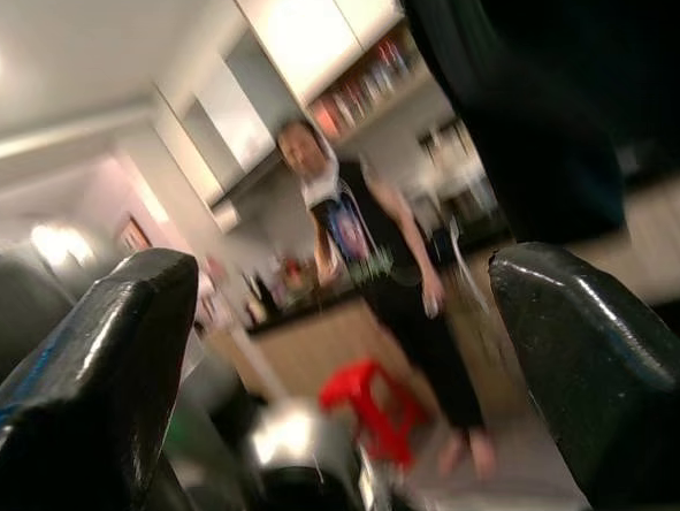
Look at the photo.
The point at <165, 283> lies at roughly 3.1 inches from the camera.
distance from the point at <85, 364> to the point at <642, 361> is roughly 2.9 inches
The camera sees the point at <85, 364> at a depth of 2.4 inches.
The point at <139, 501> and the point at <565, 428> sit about 2.7 inches from each other.
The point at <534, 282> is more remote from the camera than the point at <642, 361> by 0.9 inches.
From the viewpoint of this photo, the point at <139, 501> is 2.8 inches away.
